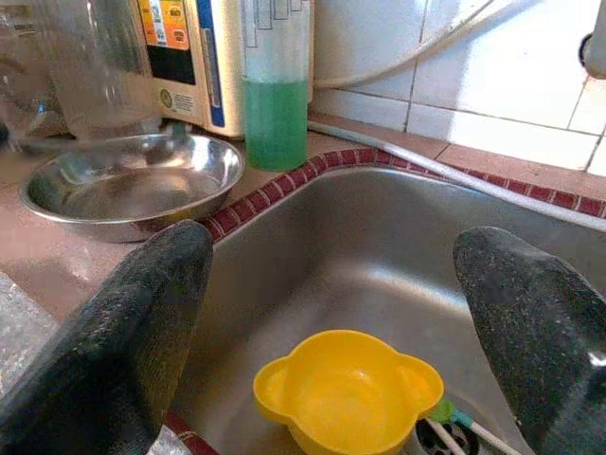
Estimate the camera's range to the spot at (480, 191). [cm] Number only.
35.5
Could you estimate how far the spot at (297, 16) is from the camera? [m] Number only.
0.300
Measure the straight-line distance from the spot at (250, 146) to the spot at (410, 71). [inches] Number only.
8.3
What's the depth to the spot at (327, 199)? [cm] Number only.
39.7
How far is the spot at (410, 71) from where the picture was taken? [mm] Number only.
431
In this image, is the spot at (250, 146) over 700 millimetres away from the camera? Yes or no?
no
